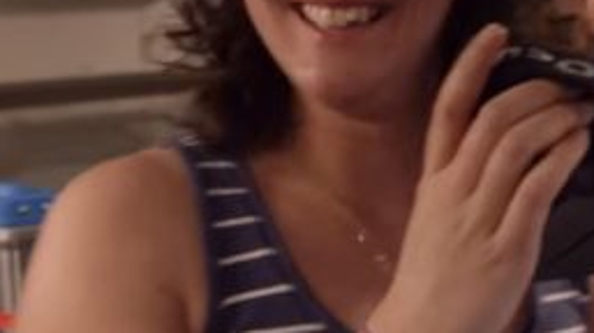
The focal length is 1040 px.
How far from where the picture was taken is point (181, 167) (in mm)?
747

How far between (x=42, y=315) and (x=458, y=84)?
0.31 m

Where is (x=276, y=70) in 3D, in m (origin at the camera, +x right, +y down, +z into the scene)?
(-0.02, -0.08, 0.83)

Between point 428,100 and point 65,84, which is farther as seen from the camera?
point 65,84

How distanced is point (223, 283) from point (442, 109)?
0.23 metres

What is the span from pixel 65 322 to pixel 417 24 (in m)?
0.29

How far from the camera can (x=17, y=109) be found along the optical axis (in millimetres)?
1976

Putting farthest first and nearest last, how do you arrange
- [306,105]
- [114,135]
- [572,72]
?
[114,135] → [306,105] → [572,72]

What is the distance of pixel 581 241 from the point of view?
588 mm

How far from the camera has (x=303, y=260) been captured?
0.74 metres

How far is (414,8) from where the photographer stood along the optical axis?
0.69m

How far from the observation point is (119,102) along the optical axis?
2078mm

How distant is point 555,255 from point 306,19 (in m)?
0.23

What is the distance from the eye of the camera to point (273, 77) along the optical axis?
0.83m

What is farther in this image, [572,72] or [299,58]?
[299,58]

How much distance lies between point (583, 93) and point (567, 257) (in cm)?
11

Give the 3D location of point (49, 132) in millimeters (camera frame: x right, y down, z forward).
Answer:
(-430, -62, 1899)

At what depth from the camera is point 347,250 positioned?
0.76 metres

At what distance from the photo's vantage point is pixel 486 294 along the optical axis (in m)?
0.54

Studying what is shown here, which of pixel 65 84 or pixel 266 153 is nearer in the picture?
pixel 266 153

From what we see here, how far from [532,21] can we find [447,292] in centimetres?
39

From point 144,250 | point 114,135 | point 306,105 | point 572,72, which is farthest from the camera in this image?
point 114,135

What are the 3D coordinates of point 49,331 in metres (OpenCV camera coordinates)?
(-0.15, 0.10, 0.67)
